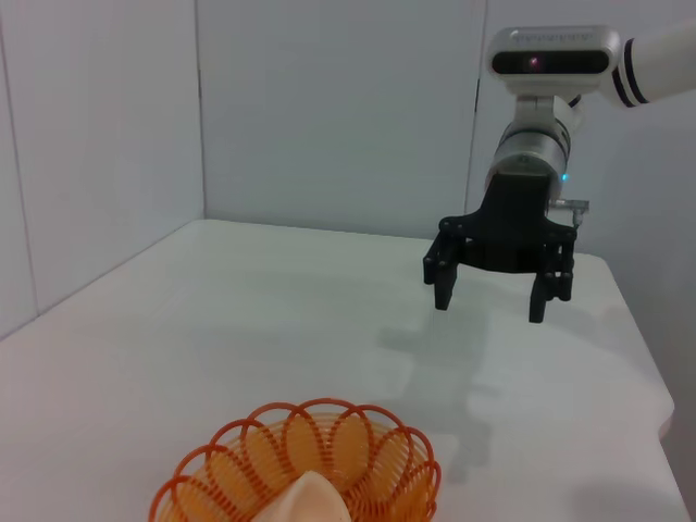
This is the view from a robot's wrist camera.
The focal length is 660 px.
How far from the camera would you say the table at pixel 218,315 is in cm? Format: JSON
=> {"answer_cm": 67.3}
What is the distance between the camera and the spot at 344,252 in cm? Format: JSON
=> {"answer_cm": 87.0}
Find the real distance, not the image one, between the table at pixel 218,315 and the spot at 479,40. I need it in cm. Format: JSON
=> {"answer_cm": 47.6}
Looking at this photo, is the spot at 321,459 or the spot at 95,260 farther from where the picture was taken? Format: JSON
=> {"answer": "spot at 95,260"}
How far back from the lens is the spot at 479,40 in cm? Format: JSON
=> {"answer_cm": 83.6}
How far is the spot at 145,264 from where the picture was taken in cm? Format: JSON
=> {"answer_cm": 79.9}
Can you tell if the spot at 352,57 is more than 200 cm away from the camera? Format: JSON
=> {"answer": false}
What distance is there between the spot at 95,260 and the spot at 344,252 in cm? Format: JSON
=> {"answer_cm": 30.8}
